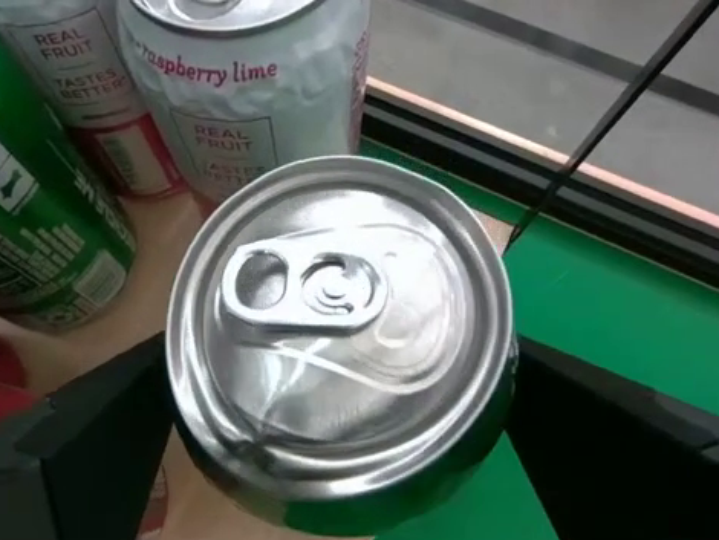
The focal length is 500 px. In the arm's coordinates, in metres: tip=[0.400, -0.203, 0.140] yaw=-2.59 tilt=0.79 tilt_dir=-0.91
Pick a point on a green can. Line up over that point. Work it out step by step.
Green can: at (338, 389)
Going straight down, the gripper lands at: (345, 358)
Offset right in the image ≈ -0.001 m
Offset up in the image ≈ -0.013 m
Image right, in the arm's axes = (cos(yaw), sin(yaw)) = (cos(-2.59), sin(-2.59)) = (-0.852, -0.524)
Image up, in the arm's axes = (-sin(yaw), cos(yaw)) = (0.524, -0.852)
Move = offset right × image right + offset up × image up = -0.001 × (-0.852, -0.524) + (-0.013) × (0.524, -0.852) = (-0.006, 0.012) m
Goal = tip + move = (0.400, -0.203) + (-0.006, 0.012) = (0.394, -0.191) m
Distance to move = √((-0.006)² + 0.012²) = 0.013 m
Lined up before moving (within 0.02 m)? 0.013 < 0.02, so yes
